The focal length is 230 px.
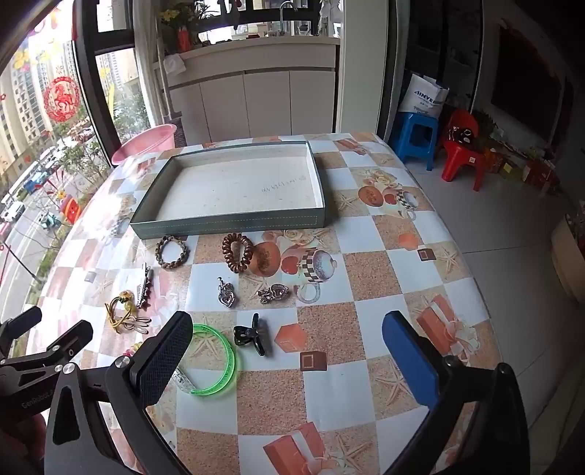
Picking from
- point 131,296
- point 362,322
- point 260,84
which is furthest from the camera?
point 260,84

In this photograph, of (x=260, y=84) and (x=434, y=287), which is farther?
(x=260, y=84)

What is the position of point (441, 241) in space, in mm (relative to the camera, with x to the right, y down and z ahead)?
(230, -12, 277)

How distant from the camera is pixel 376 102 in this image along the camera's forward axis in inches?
43.47

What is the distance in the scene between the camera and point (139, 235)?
11.73 inches

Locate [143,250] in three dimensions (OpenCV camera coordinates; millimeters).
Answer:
(-218, 1, 292)

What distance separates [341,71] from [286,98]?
1.313ft

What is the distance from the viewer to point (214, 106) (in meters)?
1.219

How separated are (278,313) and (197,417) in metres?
0.142

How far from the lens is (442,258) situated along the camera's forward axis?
258 millimetres

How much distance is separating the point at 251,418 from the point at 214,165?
0.438 metres

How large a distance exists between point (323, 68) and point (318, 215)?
133.0cm

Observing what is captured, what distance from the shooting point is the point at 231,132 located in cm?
139.8

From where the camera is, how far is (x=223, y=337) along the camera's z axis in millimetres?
204

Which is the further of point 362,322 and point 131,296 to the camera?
point 131,296

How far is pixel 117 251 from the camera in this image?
0.291m

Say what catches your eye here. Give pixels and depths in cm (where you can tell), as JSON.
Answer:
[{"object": "silver hair clip", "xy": [144, 285], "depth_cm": 24.7}, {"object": "braided bracelet", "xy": [171, 251]}, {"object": "checkered cloth", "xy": [329, 383], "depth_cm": 18.2}, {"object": "empty grey-green tray", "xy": [227, 224], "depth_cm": 29.1}, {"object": "yellow cord bracelet", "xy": [122, 309]}, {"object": "green bangle", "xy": [216, 359]}]

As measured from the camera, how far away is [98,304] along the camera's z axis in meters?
0.232
